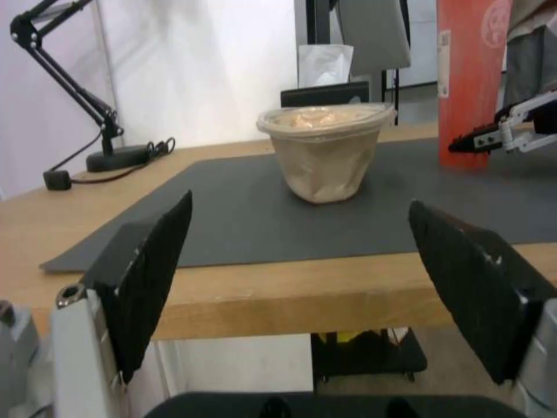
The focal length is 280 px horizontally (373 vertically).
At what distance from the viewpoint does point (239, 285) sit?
7.76 inches

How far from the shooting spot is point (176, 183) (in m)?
0.444

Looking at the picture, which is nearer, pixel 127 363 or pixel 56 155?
pixel 127 363

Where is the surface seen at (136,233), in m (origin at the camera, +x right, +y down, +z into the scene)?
(-0.047, 0.006, 0.094)

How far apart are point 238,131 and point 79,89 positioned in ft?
1.262

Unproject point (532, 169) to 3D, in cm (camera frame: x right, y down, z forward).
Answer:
(29.4, -3.5, 32.3)

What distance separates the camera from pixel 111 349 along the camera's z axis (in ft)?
0.248

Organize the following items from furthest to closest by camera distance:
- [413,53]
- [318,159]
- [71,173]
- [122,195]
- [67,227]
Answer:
[413,53] > [71,173] > [122,195] > [67,227] > [318,159]

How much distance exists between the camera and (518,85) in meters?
1.027

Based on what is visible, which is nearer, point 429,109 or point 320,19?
point 320,19

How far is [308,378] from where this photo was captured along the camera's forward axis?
3.365ft

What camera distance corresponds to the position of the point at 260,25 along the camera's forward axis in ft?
2.483

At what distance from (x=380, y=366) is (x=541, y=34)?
1010mm

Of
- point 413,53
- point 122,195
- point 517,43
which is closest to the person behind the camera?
point 122,195

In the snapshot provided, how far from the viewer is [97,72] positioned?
780mm

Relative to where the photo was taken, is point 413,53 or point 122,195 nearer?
point 122,195

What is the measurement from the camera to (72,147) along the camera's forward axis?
0.828 m

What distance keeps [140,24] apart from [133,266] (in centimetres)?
87.1

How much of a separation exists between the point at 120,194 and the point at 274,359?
2.491 ft

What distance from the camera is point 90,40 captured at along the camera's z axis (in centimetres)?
76.4

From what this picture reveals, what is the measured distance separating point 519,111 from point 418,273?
8.29 inches

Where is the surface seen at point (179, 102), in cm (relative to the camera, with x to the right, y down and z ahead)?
(-28.3, -23.4, 81.5)

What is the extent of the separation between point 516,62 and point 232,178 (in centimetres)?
116.6
